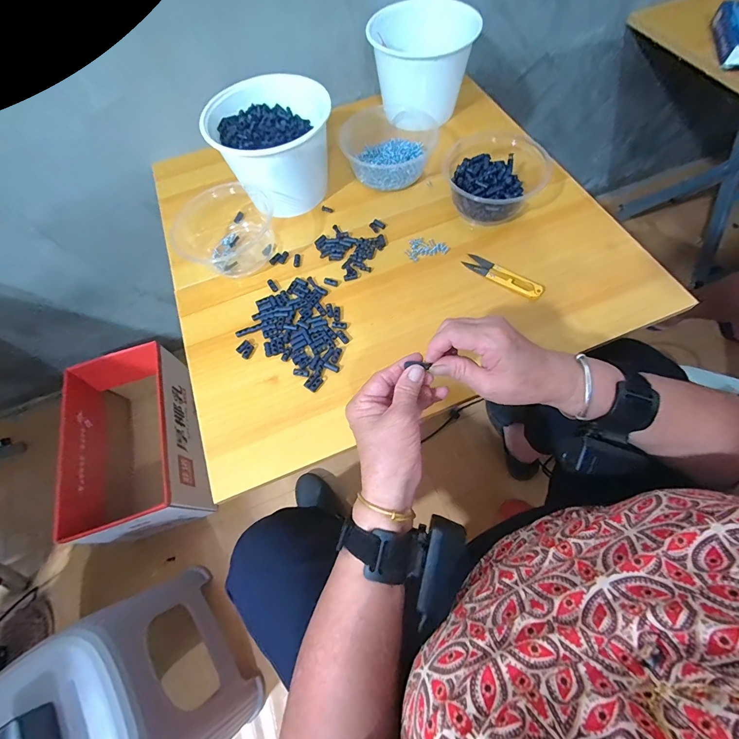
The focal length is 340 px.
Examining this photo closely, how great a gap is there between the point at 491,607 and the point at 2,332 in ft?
3.431

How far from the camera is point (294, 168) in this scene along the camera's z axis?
1.470 feet

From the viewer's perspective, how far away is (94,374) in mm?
789

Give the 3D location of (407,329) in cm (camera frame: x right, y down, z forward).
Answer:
(4.7, -5.0, 42.5)

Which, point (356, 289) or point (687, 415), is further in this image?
point (356, 289)

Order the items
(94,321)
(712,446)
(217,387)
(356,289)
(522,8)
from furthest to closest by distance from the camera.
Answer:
(94,321) → (522,8) → (356,289) → (217,387) → (712,446)

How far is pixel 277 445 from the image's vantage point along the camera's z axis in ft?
1.229

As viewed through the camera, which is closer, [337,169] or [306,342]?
[306,342]

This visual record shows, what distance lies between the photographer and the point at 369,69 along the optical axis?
560 millimetres

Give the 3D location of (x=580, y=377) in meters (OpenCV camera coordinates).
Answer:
(0.170, 0.006, 0.277)

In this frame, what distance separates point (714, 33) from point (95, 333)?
130.2 cm

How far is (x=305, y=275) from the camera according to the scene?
0.454 meters

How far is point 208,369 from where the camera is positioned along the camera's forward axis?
0.410 m

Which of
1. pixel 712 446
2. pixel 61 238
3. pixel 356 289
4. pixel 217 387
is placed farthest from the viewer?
pixel 61 238

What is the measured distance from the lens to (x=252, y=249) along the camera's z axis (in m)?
0.470

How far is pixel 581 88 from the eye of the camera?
0.694m

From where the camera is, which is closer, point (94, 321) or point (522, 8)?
point (522, 8)

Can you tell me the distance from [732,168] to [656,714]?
97.4 centimetres

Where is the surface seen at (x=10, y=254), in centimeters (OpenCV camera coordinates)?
(-63.8, -20.5, 61.1)

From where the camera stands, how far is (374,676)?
23.8 centimetres

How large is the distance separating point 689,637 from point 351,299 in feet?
1.277

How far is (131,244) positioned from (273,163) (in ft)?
1.392

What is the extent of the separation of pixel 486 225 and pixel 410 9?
0.997ft
